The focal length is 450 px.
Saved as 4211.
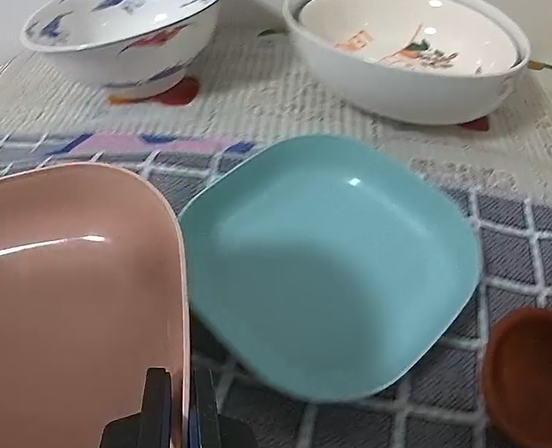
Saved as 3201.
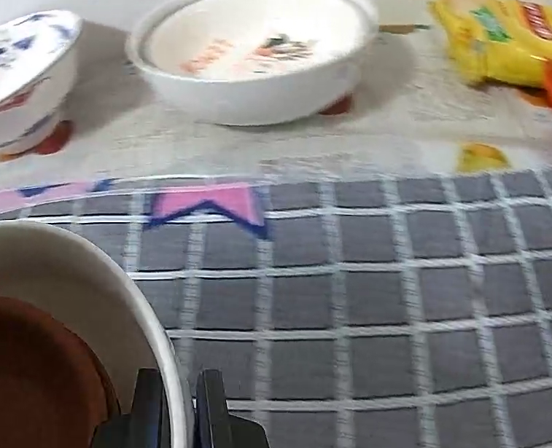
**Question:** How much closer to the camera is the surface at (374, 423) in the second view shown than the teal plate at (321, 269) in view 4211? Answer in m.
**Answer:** 0.040m

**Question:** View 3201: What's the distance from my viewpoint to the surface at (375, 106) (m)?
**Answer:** approx. 0.348m

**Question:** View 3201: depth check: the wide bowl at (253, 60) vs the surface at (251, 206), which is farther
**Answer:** the wide bowl at (253, 60)

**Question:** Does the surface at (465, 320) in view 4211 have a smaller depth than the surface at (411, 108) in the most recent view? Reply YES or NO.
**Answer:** YES

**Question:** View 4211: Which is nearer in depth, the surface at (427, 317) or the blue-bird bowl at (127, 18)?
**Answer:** the surface at (427, 317)

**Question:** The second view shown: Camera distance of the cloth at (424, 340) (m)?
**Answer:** approx. 0.226m

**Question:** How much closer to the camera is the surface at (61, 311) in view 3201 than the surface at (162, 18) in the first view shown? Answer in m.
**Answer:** 0.282m

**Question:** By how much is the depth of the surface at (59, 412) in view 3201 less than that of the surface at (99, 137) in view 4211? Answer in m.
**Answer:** 0.215m

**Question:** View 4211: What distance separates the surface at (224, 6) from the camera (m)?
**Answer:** approx. 0.426m

